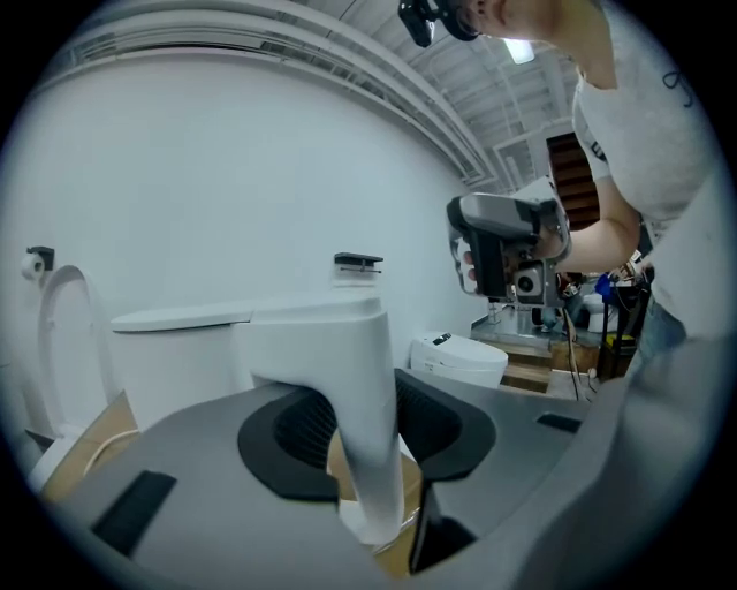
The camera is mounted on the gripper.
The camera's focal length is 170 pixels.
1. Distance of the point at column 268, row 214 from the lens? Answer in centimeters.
approx. 70.7cm
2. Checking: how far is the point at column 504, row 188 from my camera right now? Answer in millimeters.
approx. 2107mm
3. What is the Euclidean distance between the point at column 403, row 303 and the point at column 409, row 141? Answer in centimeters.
approx. 157.7cm
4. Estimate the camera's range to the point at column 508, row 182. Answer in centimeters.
approx. 196.9cm
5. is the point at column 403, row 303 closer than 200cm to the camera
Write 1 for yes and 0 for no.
1
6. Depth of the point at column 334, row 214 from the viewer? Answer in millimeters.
approx. 904mm
